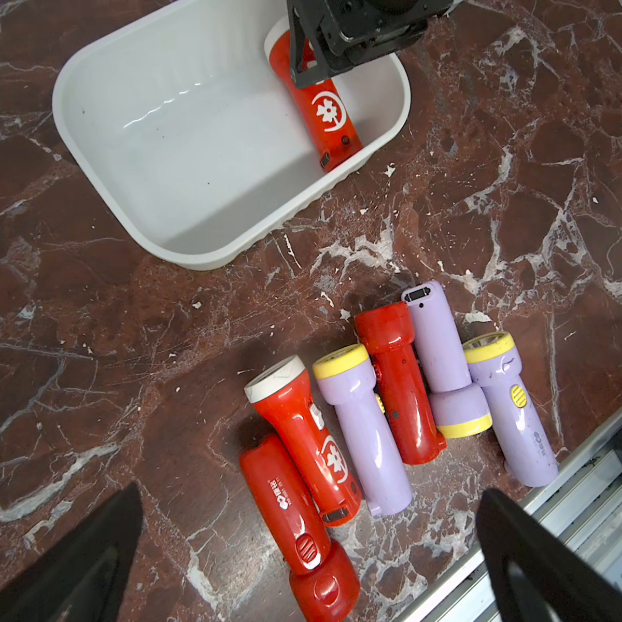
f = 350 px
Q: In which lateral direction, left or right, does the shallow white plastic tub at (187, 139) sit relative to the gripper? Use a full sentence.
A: Compared with the jaws, the shallow white plastic tub at (187, 139) is off to the left.
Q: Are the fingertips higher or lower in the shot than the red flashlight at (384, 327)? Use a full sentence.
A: In the shot, the fingertips appear lower than the red flashlight at (384, 327).
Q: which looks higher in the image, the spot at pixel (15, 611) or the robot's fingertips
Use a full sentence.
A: The robot's fingertips are higher in the image.
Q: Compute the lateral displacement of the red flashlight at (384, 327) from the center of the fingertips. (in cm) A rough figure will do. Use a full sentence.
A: Lining my fingers up with the red flashlight at (384, 327) takes a sideways move of 6 cm to the right.
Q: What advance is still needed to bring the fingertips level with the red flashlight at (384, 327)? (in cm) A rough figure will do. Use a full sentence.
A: Along where the gripper points, the separation between its tips and the red flashlight at (384, 327) is 18 cm.
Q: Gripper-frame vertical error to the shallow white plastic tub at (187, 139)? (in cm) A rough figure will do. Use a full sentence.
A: For the arm to point straight at the shallow white plastic tub at (187, 139), its up/down shift in the gripper's frame is 7 cm up.
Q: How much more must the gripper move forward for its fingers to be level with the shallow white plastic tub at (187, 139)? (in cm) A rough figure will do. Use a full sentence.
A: The approach depth from the fingertips to the shallow white plastic tub at (187, 139) is about 27 cm.
